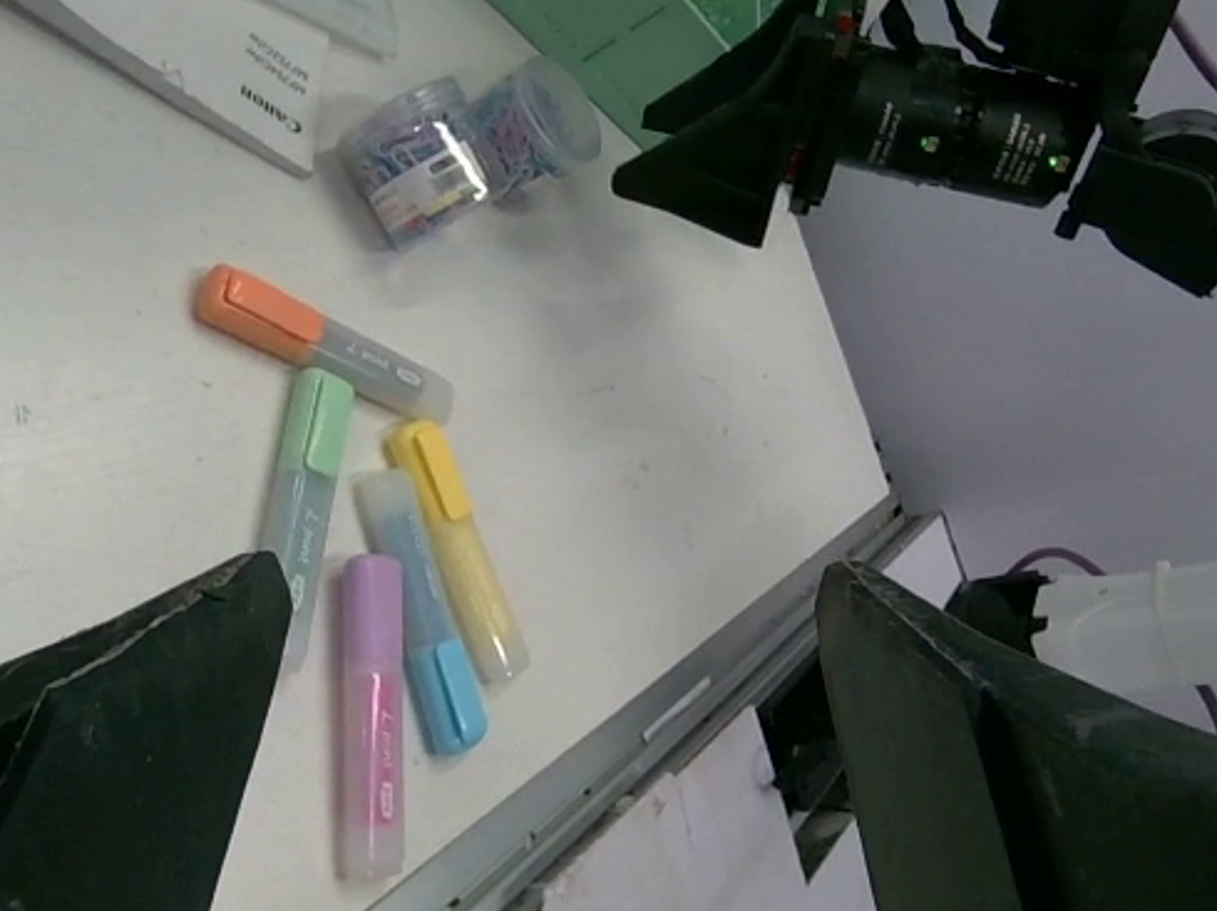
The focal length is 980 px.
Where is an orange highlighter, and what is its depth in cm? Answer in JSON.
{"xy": [239, 304], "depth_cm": 35.5}
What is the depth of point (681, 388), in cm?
60.8
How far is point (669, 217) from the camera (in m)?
0.649
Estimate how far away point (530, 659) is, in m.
0.451
